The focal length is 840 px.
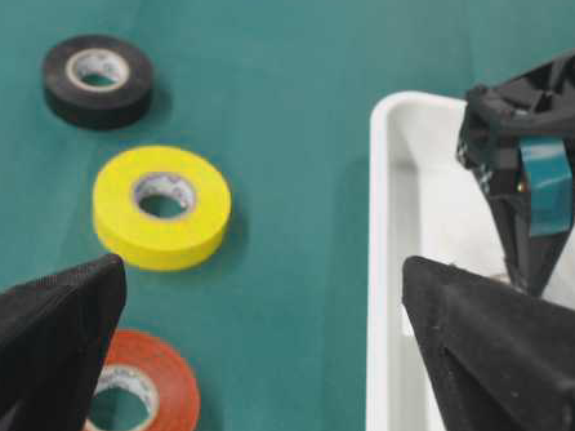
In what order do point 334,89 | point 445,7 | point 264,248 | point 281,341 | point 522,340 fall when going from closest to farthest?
point 522,340, point 281,341, point 264,248, point 334,89, point 445,7

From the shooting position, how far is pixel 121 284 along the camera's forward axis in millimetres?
149

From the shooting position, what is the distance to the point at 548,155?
1.065ft

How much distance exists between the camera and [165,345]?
15.58 inches

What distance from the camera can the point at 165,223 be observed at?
44.3cm

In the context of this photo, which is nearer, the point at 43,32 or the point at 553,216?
the point at 553,216

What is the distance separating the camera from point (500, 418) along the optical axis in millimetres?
123

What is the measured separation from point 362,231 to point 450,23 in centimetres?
23.2

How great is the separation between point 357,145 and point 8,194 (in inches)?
8.52

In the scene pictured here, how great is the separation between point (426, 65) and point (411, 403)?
0.906 ft

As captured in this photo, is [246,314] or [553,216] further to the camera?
[246,314]

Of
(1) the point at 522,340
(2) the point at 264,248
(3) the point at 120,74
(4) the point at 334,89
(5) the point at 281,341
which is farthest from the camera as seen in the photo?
(4) the point at 334,89

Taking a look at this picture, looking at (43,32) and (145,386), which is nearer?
(145,386)

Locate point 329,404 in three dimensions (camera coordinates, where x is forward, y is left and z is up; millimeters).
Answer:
(413, -21, -94)

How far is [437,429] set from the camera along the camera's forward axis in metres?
0.415

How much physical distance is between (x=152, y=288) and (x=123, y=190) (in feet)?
0.187

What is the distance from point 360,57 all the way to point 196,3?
12.3 centimetres

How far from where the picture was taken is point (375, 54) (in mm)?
602

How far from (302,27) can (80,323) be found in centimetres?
50.3

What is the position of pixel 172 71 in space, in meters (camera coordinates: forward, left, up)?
(0.549, 0.075, 0.094)

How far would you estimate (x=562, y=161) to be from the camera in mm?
322

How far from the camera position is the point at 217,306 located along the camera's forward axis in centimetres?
43.8

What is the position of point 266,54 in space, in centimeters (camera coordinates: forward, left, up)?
(57.8, 1.5, 11.0)
